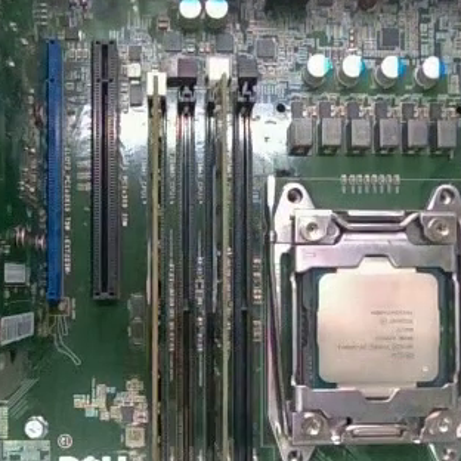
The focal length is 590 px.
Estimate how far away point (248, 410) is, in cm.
20.9
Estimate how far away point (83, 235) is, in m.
0.210
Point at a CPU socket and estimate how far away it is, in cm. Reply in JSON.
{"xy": [378, 316], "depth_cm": 20.5}
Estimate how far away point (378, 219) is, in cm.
20.8
